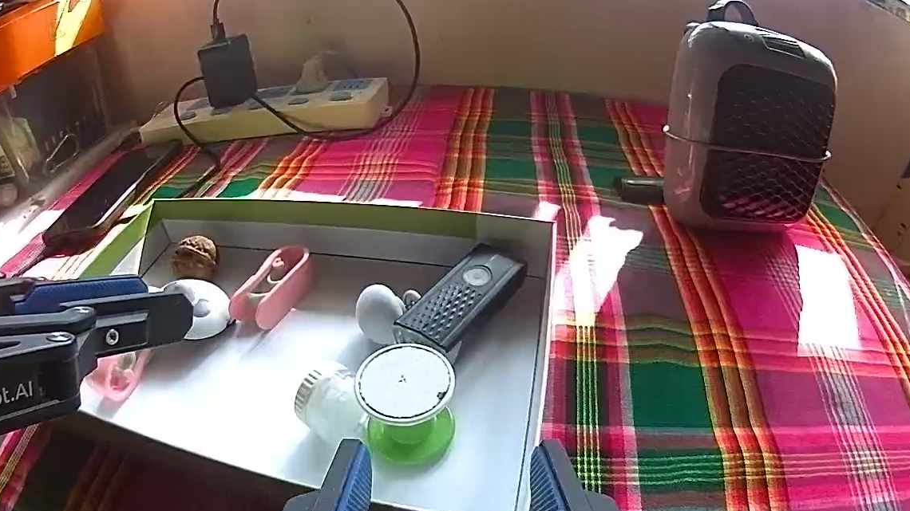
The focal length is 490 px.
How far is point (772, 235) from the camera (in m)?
0.284
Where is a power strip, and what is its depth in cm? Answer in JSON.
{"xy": [350, 103], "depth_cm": 38.3}
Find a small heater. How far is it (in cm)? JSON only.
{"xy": [753, 96], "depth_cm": 21.1}
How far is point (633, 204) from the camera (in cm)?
30.5
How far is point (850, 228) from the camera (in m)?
0.300
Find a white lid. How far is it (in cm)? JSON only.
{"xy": [407, 380], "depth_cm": 16.5}
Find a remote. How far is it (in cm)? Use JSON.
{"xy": [487, 276], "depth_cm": 21.4}
